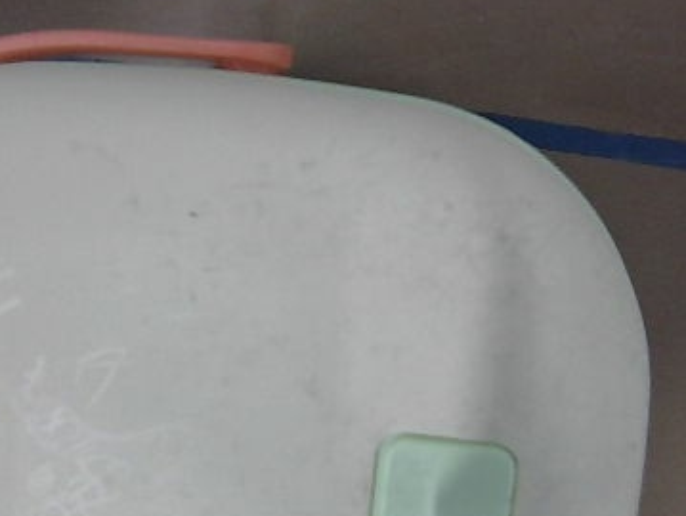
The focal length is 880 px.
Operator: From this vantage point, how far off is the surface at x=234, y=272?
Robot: 16.1 cm
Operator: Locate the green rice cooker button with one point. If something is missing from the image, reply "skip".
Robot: x=444, y=484
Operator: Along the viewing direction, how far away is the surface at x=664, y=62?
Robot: 31.4 cm
